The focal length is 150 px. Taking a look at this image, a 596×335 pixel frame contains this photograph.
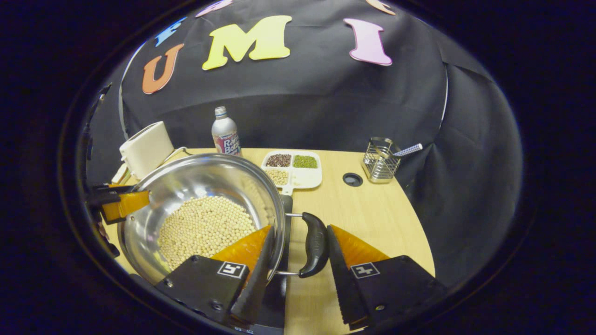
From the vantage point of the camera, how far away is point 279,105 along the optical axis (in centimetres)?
50.9

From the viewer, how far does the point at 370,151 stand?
1.248 feet

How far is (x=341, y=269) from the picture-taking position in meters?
0.072

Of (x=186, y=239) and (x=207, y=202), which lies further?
(x=207, y=202)

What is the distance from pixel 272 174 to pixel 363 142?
435 mm

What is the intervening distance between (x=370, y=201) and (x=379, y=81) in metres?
0.496

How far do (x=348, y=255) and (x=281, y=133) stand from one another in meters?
0.563

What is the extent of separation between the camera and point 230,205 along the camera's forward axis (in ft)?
0.712

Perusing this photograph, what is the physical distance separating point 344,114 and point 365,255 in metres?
0.555

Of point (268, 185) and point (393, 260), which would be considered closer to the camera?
point (393, 260)

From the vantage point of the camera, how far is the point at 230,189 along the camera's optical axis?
223 mm

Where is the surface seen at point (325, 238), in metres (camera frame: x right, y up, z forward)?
(0.024, -0.070, 0.122)

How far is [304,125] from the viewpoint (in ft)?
1.839

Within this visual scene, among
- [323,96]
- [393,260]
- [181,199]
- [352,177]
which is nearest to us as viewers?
[393,260]

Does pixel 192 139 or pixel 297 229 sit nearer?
pixel 297 229

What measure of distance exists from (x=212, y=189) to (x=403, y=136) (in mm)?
728

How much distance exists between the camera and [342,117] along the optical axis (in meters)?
0.531

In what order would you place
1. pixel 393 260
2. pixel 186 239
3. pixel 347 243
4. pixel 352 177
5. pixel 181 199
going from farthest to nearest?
pixel 352 177 → pixel 181 199 → pixel 186 239 → pixel 347 243 → pixel 393 260

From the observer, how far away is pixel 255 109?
0.519 meters

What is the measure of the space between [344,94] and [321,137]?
22.0 cm

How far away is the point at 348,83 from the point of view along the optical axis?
0.438 metres

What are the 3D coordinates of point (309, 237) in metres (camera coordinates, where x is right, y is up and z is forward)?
(0.010, -0.070, 0.127)

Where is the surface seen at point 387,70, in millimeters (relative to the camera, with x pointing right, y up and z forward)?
(341, 438, 369)
